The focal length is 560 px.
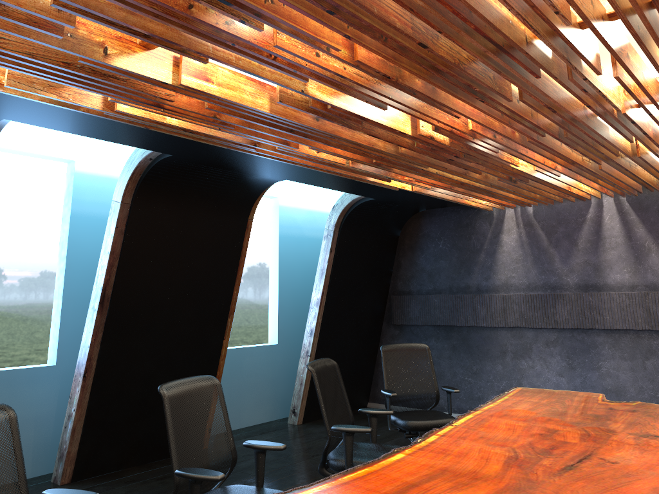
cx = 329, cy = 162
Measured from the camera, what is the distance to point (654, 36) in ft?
8.89

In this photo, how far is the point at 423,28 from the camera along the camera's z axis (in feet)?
9.19

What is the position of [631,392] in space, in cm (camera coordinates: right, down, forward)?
(362, 276, 677)

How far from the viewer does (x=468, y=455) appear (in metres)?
3.23

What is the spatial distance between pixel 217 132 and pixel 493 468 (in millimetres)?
2846

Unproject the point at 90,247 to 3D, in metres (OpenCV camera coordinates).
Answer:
(-2.74, 0.97, 6.47)

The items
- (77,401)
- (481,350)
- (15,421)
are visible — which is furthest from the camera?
(481,350)

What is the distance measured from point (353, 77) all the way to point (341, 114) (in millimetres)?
683

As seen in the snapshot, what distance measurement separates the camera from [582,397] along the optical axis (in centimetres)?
506

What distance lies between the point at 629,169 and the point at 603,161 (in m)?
0.25

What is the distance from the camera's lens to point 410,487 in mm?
2706

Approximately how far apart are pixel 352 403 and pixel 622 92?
665 centimetres

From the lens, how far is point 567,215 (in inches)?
299

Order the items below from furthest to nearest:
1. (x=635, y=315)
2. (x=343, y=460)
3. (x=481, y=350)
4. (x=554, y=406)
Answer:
(x=481, y=350), (x=635, y=315), (x=554, y=406), (x=343, y=460)

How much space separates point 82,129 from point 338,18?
2836 millimetres

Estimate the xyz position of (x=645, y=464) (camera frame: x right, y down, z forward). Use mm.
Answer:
(1699, 1621, 3031)

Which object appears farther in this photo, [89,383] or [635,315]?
[635,315]

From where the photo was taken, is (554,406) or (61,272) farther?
(61,272)

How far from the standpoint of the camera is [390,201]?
7989 mm

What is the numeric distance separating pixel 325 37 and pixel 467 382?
6844 mm

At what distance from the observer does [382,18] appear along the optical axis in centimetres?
251

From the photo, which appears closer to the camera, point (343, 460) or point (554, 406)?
point (343, 460)

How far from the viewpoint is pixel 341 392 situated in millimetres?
4677
